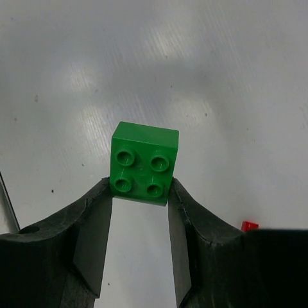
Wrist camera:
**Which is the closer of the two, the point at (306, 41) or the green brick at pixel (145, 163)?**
The green brick at pixel (145, 163)

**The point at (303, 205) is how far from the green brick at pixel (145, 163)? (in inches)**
9.9 inches

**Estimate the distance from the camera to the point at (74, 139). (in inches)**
12.8 inches

